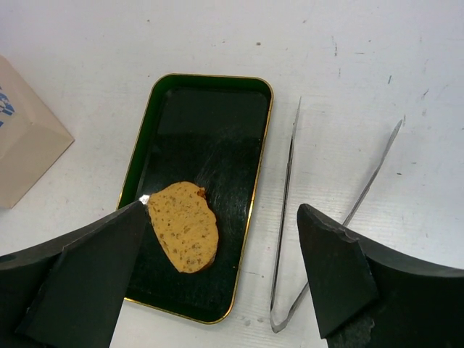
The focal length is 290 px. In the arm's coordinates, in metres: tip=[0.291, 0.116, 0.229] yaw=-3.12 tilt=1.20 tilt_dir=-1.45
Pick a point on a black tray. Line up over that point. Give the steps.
Black tray: pixel (204, 130)
Spot straight below the gripper: (269, 242)
Gap right in the image ≈ -0.087 m
Gap up in the image ≈ 0.157 m
Image right, in the arm's axes = (cos(yaw), sin(yaw)) = (cos(-3.12), sin(-3.12)) = (-1.000, -0.022)
Image up, in the arm's axes = (-sin(yaw), cos(yaw)) = (0.022, -1.000)
Move = gap right * image right + gap up * image up = -0.087 * (-1.000, -0.022) + 0.157 * (0.022, -1.000) = (0.090, -0.155) m
Goal = tip + move = (0.291, 0.116) + (0.090, -0.155) = (0.381, -0.039) m
Length of the move = sqrt(0.090^2 + (-0.155)^2) = 0.179 m
Lined up to begin with (within 0.02 m)? 0.179 >= 0.02, so no
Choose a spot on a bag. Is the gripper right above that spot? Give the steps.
Bag: pixel (34, 138)
Spot straight below the gripper: (269, 242)
Gap right in the image ≈ -0.320 m
Gap up in the image ≈ 0.142 m
Image right, in the arm's axes = (cos(yaw), sin(yaw)) = (cos(-3.12), sin(-3.12)) = (-1.000, -0.022)
Image up, in the arm's axes = (-sin(yaw), cos(yaw)) = (0.022, -1.000)
Move = gap right * image right + gap up * image up = -0.320 * (-1.000, -0.022) + 0.142 * (0.022, -1.000) = (0.323, -0.135) m
Goal = tip + move = (0.291, 0.116) + (0.323, -0.135) = (0.614, -0.019) m
Length of the move = sqrt(0.323^2 + (-0.135)^2) = 0.350 m
Lined up (within 0.02 m)? 0.350 >= 0.02, so no
